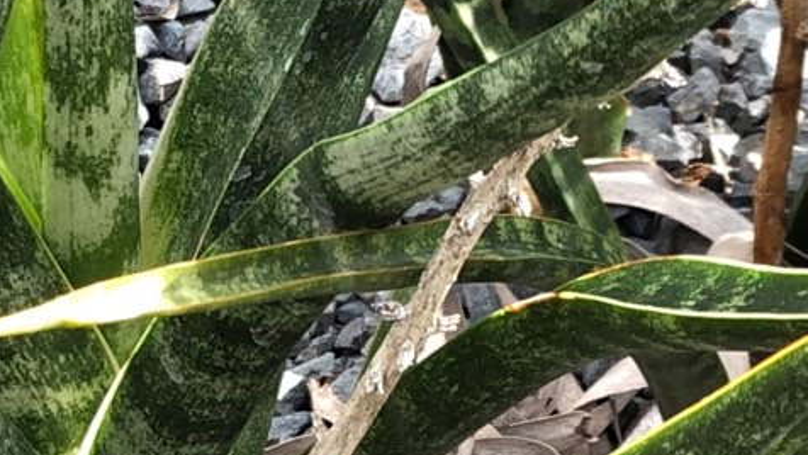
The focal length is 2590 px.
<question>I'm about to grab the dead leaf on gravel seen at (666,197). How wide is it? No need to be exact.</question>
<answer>The dead leaf on gravel seen at (666,197): about 2 centimetres.</answer>
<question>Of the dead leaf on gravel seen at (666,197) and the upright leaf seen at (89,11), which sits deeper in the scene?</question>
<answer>The dead leaf on gravel, by depth.</answer>
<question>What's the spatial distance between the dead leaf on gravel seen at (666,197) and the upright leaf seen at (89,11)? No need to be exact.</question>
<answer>Somewhere around 58 centimetres.</answer>
